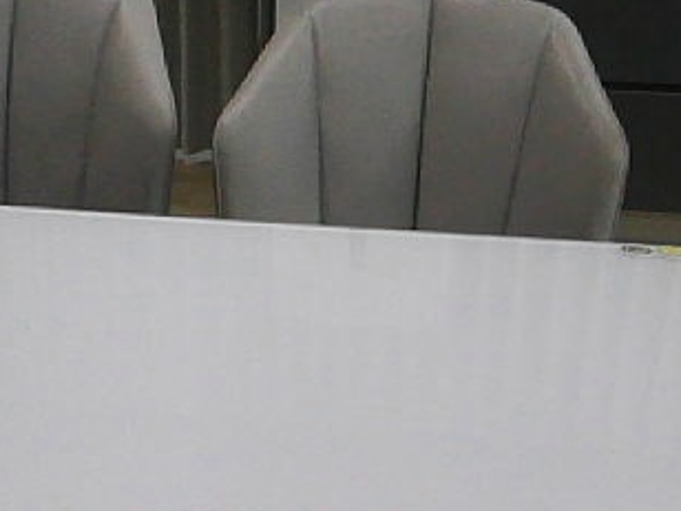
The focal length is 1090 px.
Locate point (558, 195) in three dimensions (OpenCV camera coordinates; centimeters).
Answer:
(24.6, -6.7, 124.5)

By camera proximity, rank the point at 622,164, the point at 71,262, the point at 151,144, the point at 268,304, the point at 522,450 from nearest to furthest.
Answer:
the point at 522,450, the point at 268,304, the point at 71,262, the point at 622,164, the point at 151,144

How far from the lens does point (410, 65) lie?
52.81 inches

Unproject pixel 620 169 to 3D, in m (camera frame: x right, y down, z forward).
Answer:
(0.303, -0.092, 1.197)

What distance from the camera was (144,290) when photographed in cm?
76.4

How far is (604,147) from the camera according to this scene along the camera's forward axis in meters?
1.21

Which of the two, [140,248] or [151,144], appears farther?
[151,144]

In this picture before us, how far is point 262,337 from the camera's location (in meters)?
0.69

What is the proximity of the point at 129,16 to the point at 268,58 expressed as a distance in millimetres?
195

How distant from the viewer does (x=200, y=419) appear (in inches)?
22.85

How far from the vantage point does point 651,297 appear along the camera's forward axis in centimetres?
79.5

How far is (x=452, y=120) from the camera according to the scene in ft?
4.34

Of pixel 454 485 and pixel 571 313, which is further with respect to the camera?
pixel 571 313

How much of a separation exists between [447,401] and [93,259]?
13.02 inches

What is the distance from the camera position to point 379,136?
4.371ft

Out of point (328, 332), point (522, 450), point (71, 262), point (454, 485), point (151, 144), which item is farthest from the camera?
point (151, 144)

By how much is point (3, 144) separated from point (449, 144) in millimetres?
572

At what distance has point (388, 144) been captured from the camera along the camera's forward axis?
1.33 metres

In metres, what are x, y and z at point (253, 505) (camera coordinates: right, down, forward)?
(-0.041, 0.116, 0.500)

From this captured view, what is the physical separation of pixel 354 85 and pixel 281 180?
0.485 ft

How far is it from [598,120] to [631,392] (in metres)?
0.63

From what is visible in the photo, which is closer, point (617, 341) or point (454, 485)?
point (454, 485)

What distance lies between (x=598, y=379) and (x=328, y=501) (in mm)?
222
